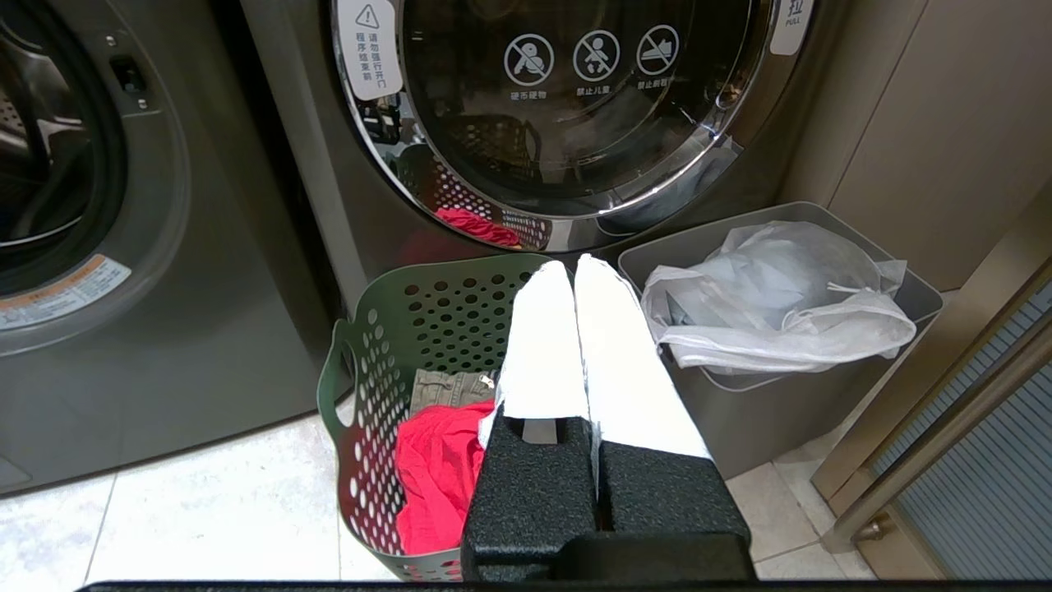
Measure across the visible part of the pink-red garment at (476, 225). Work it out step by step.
Physical size ~ 12.1 cm
Endpoints: (439, 208), (519, 245)
Size in pixels = sqrt((519 - 439)**2 + (245 - 208)**2) = 88 px
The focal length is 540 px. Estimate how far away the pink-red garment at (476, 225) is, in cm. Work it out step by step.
Depth = focal length * physical size / size in pixels = 540 * 12.1 / 88 = 74.2 cm
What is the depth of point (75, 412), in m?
0.742
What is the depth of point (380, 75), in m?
0.546
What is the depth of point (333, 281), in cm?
79.9
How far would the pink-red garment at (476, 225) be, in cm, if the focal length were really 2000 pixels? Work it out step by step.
Depth = focal length * physical size / size in pixels = 2000 * 12.1 / 88 = 275.0 cm
